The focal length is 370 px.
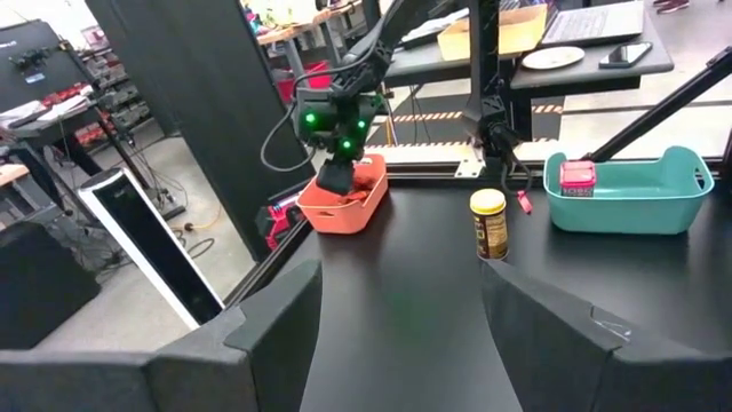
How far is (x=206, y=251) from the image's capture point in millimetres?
2434

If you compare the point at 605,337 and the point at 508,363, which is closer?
the point at 605,337

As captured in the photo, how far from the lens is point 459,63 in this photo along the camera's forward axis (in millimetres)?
1033

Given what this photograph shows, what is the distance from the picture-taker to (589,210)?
1.784 feet

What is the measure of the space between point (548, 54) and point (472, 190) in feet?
1.938

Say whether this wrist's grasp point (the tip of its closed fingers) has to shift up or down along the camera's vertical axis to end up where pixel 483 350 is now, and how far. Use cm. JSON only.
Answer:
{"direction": "down", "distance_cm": 16.2}

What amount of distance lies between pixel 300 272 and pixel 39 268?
108.97 inches

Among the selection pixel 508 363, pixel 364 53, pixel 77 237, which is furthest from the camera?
pixel 77 237

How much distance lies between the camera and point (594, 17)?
118.8 cm

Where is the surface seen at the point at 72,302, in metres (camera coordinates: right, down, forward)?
(-1.825, 0.575, 2.255)

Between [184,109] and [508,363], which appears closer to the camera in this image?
[508,363]

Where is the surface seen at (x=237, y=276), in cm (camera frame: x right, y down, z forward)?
(-75.7, 38.5, 212.4)

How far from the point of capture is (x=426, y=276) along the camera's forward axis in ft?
1.973

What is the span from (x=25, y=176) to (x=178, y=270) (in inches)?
72.67

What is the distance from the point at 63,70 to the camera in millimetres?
2536

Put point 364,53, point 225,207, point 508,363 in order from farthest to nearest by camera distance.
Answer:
point 225,207, point 364,53, point 508,363

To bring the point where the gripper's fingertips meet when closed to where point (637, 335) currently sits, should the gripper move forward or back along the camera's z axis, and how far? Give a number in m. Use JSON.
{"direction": "back", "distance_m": 0.047}

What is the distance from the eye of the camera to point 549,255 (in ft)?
1.861

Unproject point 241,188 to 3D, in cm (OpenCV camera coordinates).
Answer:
(-65.3, -10.8, 189.9)

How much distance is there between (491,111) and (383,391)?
49.9 cm

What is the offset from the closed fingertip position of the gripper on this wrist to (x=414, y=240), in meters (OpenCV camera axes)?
(0.073, 0.039, 0.570)

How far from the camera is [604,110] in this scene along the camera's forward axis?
2336 mm

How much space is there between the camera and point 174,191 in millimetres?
3398

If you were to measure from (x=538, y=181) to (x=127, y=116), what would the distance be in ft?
17.300

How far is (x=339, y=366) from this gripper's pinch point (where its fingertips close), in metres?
0.449

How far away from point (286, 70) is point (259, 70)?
1.402 meters

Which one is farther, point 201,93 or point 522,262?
point 201,93
